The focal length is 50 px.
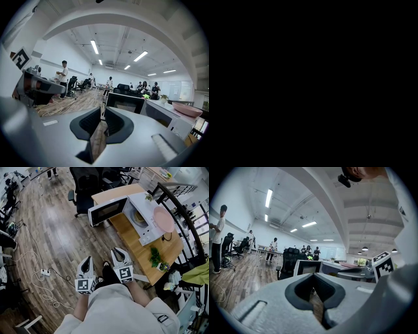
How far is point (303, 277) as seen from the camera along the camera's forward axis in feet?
0.275

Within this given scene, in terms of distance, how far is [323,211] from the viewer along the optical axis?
96.87 inches

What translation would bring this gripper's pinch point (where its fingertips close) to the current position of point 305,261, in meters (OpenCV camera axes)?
(-0.079, 0.059, 0.329)

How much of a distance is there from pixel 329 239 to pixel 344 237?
314.5cm

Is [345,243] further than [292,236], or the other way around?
[292,236]

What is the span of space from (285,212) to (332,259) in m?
3.918

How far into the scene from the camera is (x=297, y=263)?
398 mm

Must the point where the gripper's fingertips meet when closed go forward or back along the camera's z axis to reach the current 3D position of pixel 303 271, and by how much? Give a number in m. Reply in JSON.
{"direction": "forward", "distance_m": 0.333}

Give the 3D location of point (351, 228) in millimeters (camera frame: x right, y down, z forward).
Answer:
(2939, -1659, 3085)

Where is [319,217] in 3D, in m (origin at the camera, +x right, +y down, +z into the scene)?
(0.451, -2.179, 3.010)

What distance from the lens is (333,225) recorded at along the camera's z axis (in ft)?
11.514

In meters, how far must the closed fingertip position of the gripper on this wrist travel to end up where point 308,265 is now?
0.388

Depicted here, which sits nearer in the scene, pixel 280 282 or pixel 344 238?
pixel 280 282

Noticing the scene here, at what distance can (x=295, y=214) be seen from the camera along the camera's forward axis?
2911mm

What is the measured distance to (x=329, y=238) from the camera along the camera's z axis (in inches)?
208.48

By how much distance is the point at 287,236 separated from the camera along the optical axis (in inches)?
189.36

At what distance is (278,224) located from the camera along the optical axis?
3.829 meters

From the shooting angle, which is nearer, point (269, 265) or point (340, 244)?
point (269, 265)

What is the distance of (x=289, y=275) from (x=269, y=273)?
1.130 meters

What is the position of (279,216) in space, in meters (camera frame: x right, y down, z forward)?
(-2.650, -2.599, 2.970)

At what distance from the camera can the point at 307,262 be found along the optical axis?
1.526 ft

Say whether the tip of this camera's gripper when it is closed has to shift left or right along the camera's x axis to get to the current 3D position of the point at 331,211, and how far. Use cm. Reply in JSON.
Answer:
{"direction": "right", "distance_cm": 43.6}

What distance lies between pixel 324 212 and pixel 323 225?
1.410 metres

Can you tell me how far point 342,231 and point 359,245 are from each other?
4341 millimetres

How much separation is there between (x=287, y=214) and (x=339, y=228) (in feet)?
11.461

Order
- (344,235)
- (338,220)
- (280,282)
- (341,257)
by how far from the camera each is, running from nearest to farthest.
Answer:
(280,282)
(338,220)
(344,235)
(341,257)

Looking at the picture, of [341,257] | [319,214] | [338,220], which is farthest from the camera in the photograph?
[341,257]
